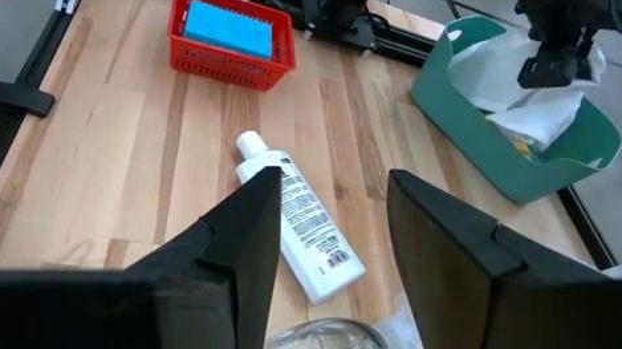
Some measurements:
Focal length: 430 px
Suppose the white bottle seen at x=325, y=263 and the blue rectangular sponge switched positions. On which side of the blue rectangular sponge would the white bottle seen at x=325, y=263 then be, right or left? Left
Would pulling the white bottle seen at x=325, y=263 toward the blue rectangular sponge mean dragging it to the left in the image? Yes
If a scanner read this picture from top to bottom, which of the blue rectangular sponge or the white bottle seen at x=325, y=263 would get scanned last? The white bottle
